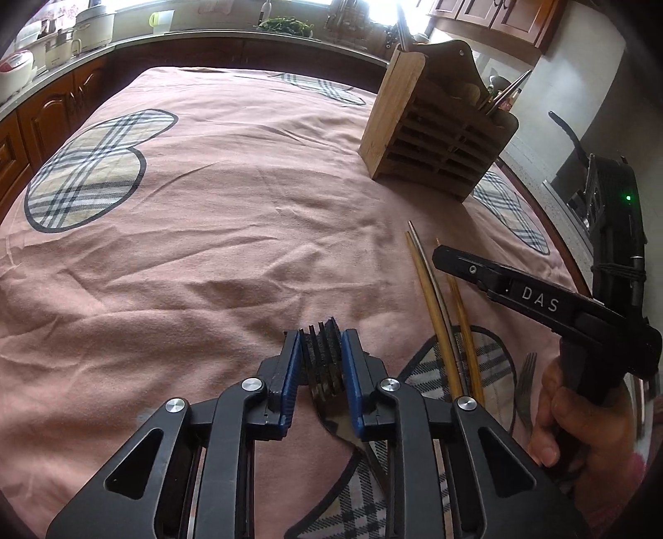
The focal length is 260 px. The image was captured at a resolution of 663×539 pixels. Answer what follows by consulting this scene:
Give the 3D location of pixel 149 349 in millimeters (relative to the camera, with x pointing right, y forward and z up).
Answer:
(-81, 99, -37)

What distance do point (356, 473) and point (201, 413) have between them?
0.272ft

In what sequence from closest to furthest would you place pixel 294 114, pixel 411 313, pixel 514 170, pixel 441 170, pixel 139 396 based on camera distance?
pixel 139 396
pixel 411 313
pixel 441 170
pixel 294 114
pixel 514 170

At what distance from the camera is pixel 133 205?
14.0cm

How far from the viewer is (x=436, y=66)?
0.183 meters

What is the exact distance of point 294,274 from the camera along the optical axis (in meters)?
0.149

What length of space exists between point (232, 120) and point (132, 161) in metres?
0.125

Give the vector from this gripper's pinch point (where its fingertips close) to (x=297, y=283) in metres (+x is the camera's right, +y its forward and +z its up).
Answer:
(-0.012, 0.015, 0.028)

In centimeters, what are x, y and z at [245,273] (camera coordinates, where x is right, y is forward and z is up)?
(-4.1, 13.8, 0.0)

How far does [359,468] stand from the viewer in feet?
0.320

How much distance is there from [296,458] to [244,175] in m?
0.192

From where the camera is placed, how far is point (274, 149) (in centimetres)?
22.2

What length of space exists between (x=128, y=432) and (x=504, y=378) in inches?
9.66

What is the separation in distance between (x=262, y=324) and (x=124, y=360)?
0.246 ft

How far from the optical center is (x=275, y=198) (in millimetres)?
182

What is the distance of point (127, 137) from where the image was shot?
18.1 centimetres

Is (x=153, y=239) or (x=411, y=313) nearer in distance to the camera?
(x=153, y=239)

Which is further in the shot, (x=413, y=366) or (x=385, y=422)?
(x=413, y=366)

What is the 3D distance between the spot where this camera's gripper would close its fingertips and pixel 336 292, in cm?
3.2

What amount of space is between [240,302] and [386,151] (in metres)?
0.190

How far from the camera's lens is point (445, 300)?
17.3cm

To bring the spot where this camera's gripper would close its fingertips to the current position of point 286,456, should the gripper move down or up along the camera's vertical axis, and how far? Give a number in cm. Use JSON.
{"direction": "down", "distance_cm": 4.8}

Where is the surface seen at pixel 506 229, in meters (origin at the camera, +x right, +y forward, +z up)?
(0.267, 0.288, 0.061)

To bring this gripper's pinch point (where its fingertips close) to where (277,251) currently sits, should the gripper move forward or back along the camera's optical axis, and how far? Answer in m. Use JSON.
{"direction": "forward", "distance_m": 0.024}

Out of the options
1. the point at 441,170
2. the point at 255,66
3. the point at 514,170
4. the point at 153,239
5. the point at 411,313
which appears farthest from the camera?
the point at 255,66

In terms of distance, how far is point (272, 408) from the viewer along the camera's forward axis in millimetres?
71

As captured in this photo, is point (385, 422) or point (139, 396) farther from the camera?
point (139, 396)
